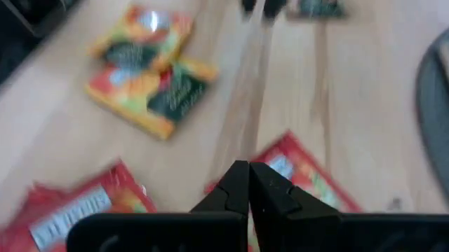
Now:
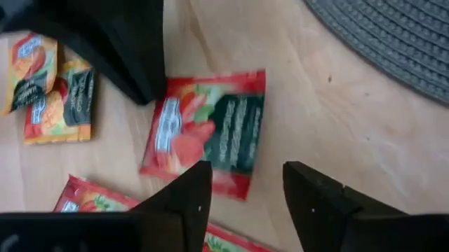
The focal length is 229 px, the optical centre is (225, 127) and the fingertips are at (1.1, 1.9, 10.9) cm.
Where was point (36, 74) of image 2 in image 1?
[148, 46]
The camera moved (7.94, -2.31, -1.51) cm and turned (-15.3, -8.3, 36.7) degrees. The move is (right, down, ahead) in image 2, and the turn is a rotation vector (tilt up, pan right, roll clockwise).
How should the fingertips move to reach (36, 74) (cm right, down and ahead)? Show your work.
In image 1: (148, 46)
Lens distortion: small
With the camera's turn undone = (148, 46) rotated by (15.3, 8.3, -36.7) degrees = (122, 38)
Disparity in x = 122 − 36 = 86 px
Pixels from centre = 122 − 225 = -103 px
Depth = (focal length × move right − pixels from centre × move ahead) ÷ disparity = (229 × 7.94 − (-103) × (-1.51)) ÷ 86 = (1818.26 − 155.53) ÷ 86 = 1662.73 ÷ 86 = 19.3 cm
Right of the camera ≈ -16.2 cm
Down from the camera ≈ -4.5 cm
Offset = (right, down, depth) − fingertips = (-16.2, -4.5, 19.3) − (1.1, 1.9, 10.9) = (-17.3, -6.4, 8.4) cm
Between the fingers? no
